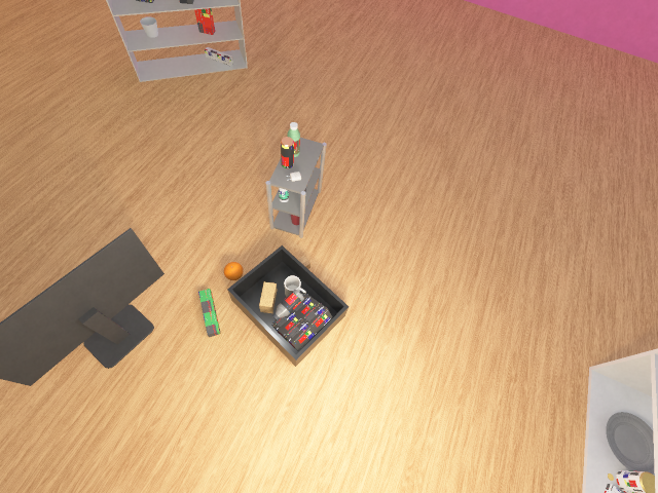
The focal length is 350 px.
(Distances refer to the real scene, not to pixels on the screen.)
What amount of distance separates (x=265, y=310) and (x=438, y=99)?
6.009 feet

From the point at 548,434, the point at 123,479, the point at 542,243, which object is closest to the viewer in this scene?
the point at 123,479

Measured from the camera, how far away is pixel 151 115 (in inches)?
79.77

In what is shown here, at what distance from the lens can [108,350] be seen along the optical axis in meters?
1.363

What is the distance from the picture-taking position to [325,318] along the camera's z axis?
1389 millimetres

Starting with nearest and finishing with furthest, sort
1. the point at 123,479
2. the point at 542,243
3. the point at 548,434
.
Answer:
the point at 123,479 < the point at 548,434 < the point at 542,243

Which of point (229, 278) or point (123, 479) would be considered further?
point (229, 278)

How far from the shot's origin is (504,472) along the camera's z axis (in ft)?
4.238

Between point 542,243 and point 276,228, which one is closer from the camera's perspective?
point 276,228

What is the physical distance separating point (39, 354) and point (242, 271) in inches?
28.50

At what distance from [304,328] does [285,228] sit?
560 millimetres

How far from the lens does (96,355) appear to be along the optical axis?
1.350 m

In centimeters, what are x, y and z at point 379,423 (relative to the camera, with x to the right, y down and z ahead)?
(19.4, 67.6, 133.4)

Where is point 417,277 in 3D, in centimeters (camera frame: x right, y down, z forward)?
(42.2, 14.9, 166.2)

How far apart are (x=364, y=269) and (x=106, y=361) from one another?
1119 millimetres

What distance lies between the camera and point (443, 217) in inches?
73.13

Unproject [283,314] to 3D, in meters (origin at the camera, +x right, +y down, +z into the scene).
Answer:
(-0.182, 0.272, 1.392)

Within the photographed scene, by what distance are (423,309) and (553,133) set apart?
1625mm

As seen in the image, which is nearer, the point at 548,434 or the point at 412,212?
the point at 548,434

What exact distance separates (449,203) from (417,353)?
0.855 metres

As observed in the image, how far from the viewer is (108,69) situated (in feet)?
7.182

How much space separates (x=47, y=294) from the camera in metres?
0.995

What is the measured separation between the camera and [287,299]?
140.8cm
